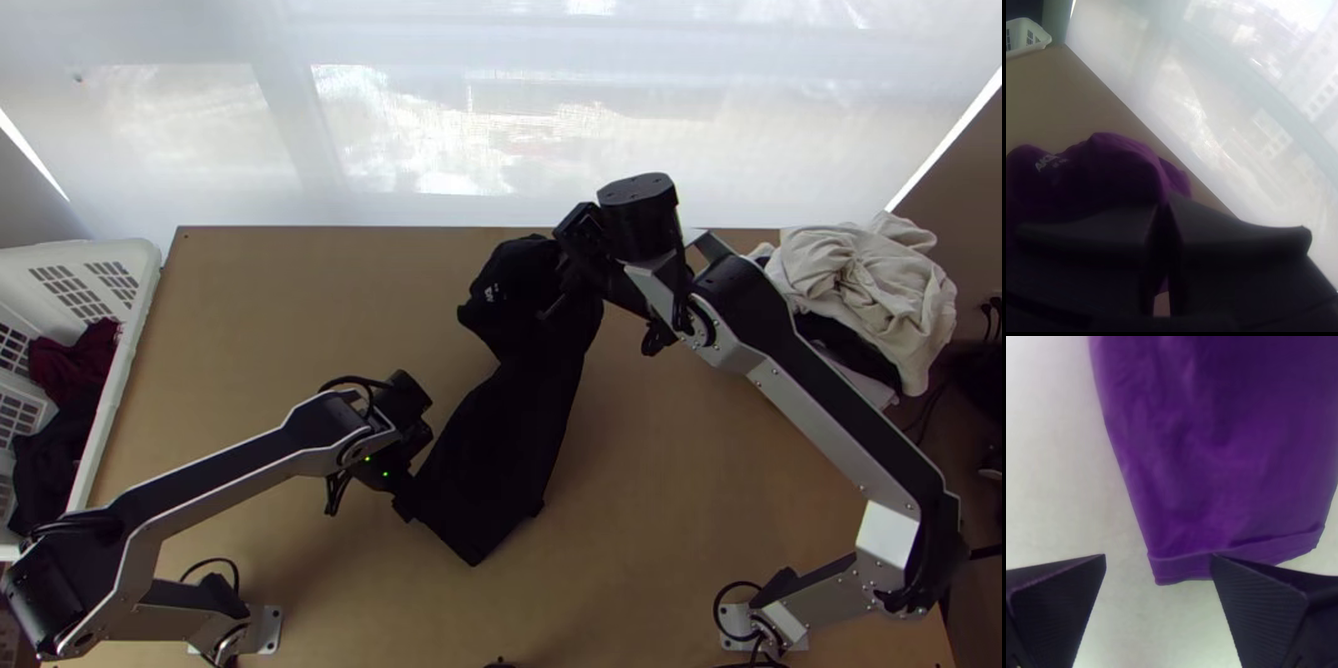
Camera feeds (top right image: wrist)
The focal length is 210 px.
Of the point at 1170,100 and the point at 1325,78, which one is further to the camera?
the point at 1170,100

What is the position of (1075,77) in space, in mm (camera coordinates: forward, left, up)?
(550, 291, 262)

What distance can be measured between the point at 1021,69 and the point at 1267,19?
28.91 inches

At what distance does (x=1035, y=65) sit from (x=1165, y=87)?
1.552ft

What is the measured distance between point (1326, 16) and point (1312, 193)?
0.506m

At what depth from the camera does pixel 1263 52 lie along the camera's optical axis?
468mm

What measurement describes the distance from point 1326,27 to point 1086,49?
1.067 m

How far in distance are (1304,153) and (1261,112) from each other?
0.175 meters

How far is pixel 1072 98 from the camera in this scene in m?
0.502

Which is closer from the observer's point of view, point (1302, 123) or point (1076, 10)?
point (1302, 123)

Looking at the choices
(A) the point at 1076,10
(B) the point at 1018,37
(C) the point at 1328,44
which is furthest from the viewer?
(A) the point at 1076,10

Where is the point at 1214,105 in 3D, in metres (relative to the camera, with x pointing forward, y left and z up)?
(0.651, -0.139, 0.192)

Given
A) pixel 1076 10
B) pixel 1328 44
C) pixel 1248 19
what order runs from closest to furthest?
pixel 1328 44 < pixel 1248 19 < pixel 1076 10

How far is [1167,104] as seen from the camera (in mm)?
777

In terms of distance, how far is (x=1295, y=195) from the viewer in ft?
1.957

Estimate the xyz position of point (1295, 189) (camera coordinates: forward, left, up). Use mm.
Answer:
(588, -390, -83)

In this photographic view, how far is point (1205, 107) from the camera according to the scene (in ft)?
2.230

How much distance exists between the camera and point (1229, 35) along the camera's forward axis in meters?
0.505

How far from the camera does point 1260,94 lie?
0.537m

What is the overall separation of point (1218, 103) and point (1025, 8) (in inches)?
60.33

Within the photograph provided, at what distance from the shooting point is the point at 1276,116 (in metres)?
0.535

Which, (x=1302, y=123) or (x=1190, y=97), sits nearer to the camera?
(x=1302, y=123)

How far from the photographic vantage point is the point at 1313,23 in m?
0.332
